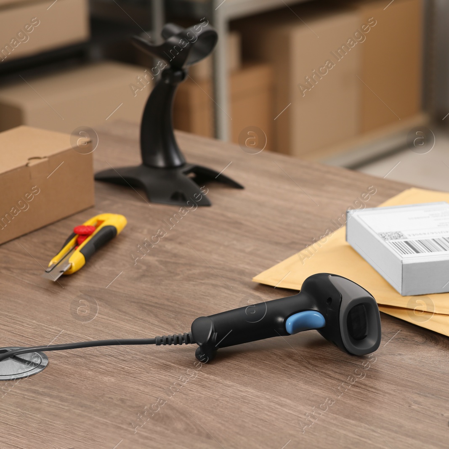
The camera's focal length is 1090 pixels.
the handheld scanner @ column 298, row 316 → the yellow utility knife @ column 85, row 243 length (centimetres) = 28.0
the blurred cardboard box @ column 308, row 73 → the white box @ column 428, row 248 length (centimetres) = 180.5
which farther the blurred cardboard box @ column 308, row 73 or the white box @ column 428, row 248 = blurred cardboard box
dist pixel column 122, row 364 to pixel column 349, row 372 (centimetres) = 20.1
